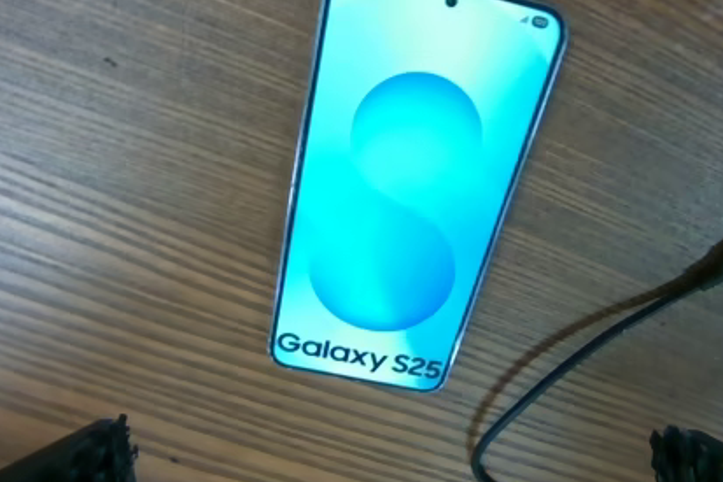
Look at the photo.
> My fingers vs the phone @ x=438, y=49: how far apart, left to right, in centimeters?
1.0 to the right
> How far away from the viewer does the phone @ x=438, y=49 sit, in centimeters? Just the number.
16.7
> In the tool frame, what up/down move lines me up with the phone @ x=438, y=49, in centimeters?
5.3 up
